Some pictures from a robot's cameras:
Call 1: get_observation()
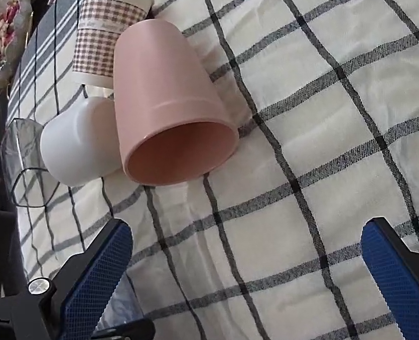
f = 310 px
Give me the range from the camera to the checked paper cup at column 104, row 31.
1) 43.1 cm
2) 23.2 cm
2
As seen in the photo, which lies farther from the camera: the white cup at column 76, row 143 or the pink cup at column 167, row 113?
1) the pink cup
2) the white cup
2
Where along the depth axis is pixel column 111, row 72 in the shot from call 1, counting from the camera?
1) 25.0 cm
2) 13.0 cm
1
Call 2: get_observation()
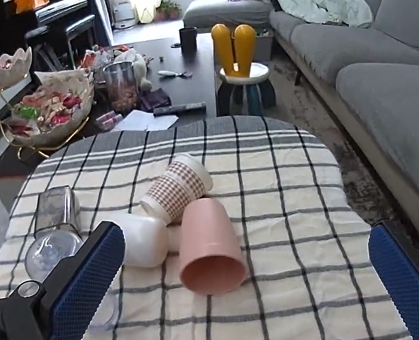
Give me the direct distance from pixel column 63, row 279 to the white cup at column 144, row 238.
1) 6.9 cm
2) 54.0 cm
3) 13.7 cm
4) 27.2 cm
4
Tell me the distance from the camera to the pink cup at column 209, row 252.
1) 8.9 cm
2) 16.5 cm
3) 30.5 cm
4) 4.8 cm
3
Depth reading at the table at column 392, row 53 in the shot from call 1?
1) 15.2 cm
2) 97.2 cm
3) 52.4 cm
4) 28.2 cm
1
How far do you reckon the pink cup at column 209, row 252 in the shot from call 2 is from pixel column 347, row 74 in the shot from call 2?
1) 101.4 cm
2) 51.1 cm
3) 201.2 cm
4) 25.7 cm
1
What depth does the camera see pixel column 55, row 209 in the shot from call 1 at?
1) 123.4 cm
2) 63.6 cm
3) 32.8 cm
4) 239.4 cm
3
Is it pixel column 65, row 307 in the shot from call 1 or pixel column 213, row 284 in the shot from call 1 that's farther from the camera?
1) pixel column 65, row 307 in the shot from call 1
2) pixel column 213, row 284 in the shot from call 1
2
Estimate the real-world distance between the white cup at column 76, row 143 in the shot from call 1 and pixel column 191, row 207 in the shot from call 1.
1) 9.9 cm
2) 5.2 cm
1
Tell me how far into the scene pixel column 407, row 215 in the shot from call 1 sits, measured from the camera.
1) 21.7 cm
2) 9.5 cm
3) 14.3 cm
3
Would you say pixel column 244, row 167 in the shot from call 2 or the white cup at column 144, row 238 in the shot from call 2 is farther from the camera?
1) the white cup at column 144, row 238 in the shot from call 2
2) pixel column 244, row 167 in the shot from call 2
2
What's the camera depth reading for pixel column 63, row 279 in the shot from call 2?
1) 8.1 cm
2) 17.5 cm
1
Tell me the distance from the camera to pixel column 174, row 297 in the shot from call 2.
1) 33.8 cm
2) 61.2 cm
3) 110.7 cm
1
